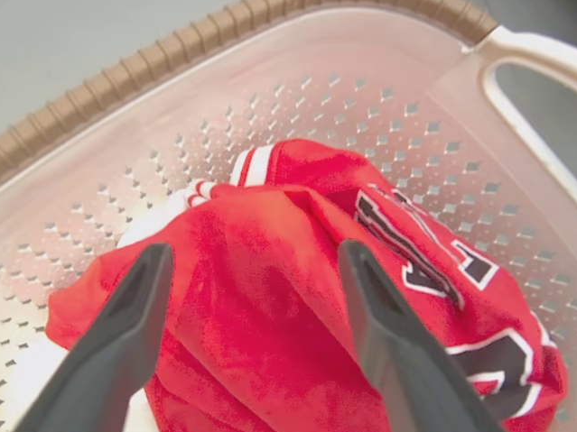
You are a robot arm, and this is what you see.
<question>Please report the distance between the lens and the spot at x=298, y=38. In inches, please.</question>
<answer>Along the camera's viewing axis, the spot at x=298, y=38 is 6.9 in out.</answer>
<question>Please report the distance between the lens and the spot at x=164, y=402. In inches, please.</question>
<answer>Along the camera's viewing axis, the spot at x=164, y=402 is 9.2 in out.</answer>
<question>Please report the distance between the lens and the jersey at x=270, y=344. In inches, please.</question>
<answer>Along the camera's viewing axis, the jersey at x=270, y=344 is 7.5 in out.</answer>
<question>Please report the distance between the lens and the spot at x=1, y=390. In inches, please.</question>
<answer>Along the camera's viewing axis, the spot at x=1, y=390 is 9.0 in out.</answer>
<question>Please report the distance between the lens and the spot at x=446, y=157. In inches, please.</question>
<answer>Along the camera's viewing axis, the spot at x=446, y=157 is 8.0 in out.</answer>
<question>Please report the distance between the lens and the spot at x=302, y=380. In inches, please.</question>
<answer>Along the camera's viewing axis, the spot at x=302, y=380 is 7.4 in out.</answer>
